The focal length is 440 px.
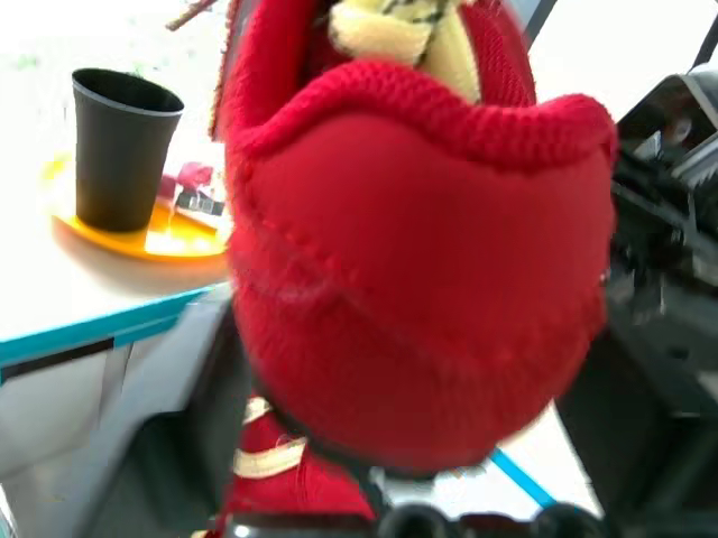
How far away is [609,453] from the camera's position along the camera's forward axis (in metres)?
0.072

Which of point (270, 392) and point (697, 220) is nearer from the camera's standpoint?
point (270, 392)

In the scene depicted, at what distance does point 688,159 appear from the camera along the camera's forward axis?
0.488ft

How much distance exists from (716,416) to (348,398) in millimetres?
51

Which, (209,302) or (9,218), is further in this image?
(9,218)

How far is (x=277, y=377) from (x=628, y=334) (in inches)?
2.30

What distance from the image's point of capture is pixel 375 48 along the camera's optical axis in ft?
0.199

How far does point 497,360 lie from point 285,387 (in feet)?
0.100

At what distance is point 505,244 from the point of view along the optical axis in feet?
0.188

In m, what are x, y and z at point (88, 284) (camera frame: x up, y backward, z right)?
(-0.010, -0.356, -0.220)

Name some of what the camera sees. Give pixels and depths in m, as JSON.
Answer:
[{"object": "yellow saucer", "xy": [135, 239], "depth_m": 0.404}]

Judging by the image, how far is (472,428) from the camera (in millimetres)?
63

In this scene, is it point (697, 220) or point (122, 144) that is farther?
point (122, 144)

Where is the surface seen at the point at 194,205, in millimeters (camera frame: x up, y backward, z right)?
(68, -455, -169)

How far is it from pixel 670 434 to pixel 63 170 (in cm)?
54.0

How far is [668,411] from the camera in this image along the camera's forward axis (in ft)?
0.206

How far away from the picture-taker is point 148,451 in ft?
0.200

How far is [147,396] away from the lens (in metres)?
0.063
